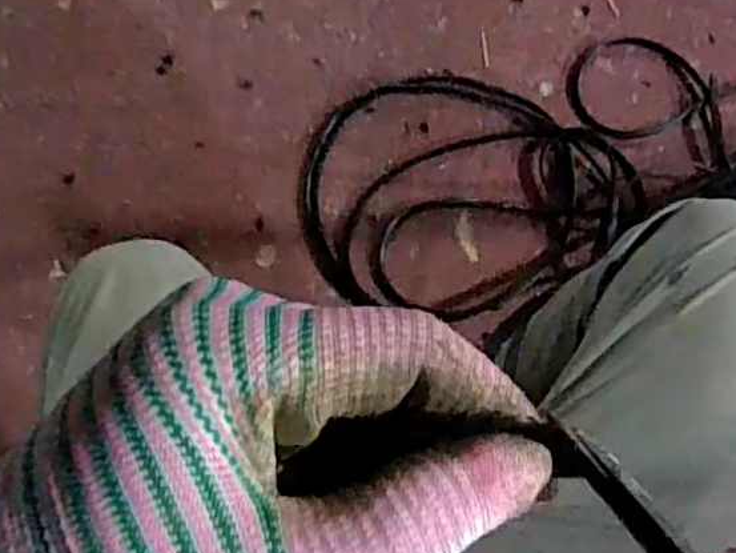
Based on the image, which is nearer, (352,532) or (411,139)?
(352,532)

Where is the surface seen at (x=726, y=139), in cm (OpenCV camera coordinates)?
(49.6, -19.1, 103.2)

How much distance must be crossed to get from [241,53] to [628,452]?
84.3cm

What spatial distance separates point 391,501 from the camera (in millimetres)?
154

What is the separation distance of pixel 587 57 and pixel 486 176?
0.739ft

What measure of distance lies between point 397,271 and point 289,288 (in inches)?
5.56

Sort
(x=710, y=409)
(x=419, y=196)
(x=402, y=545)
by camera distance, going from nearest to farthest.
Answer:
1. (x=402, y=545)
2. (x=710, y=409)
3. (x=419, y=196)

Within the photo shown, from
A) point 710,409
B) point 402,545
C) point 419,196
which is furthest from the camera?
point 419,196

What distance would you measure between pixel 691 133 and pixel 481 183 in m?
0.300

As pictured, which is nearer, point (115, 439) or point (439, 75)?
point (115, 439)

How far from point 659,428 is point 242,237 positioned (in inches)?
27.80

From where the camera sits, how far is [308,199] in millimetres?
1072

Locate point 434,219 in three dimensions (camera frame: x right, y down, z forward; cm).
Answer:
(9.3, -7.6, 105.3)

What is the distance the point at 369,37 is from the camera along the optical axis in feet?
3.639

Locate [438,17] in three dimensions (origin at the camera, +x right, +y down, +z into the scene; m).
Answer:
(0.103, -0.360, 1.111)

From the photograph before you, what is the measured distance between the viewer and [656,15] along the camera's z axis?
1.088m

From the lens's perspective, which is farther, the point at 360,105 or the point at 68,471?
the point at 360,105

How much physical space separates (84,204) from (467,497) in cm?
102.4

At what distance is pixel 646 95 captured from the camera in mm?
1051

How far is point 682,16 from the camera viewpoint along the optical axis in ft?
3.571

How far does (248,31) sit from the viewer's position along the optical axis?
1.136 meters

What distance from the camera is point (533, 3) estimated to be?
109.2 centimetres

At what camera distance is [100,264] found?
2.117 ft
